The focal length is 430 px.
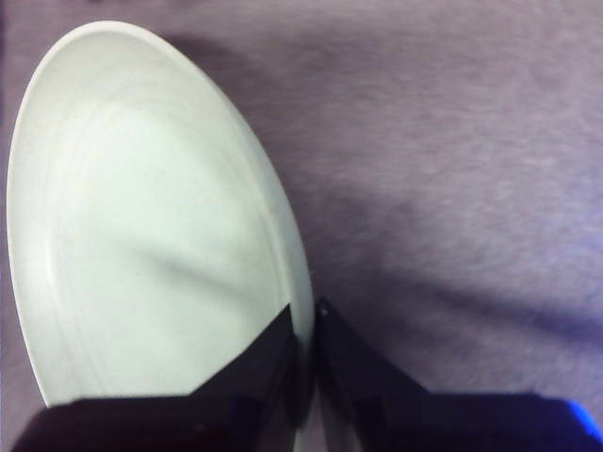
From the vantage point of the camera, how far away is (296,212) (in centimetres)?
17.3

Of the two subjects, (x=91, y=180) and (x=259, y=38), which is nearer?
(x=259, y=38)

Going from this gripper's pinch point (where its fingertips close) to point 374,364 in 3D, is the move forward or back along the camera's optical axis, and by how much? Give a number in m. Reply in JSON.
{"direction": "back", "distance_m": 0.043}

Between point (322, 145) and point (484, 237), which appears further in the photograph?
point (322, 145)

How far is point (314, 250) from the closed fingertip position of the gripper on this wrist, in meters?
0.041

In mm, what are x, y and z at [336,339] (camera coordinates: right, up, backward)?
(7, -27, -102)

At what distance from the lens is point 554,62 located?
5.08 inches

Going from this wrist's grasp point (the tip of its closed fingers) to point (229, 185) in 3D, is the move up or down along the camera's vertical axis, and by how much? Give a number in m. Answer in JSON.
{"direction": "up", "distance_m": 0.042}

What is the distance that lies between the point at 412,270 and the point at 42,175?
183mm

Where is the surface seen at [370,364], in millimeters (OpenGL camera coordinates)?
(13, -29, -90)

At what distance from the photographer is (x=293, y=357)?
0.101m

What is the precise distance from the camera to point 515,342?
139mm

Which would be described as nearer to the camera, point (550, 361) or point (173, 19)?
point (550, 361)

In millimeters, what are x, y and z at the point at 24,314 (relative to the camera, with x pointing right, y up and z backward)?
(-147, -46, -222)

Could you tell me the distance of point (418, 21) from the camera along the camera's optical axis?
5.77 inches

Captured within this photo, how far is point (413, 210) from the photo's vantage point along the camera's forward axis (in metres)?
0.149

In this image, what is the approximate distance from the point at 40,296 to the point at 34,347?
26 mm

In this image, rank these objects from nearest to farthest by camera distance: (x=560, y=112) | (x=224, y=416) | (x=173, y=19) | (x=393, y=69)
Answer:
1. (x=224, y=416)
2. (x=560, y=112)
3. (x=393, y=69)
4. (x=173, y=19)

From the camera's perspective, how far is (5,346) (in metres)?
0.300

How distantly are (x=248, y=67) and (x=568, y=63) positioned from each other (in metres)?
0.114

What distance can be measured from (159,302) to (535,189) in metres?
0.158

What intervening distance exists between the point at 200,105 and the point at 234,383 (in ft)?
0.339

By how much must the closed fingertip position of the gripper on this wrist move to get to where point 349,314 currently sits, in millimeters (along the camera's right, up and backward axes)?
(16, -7, -31)

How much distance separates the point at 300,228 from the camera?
6.78 inches

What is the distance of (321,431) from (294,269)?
0.263 feet

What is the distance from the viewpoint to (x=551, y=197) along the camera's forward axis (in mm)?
131

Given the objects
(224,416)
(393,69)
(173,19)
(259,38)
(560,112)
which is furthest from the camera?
(173,19)
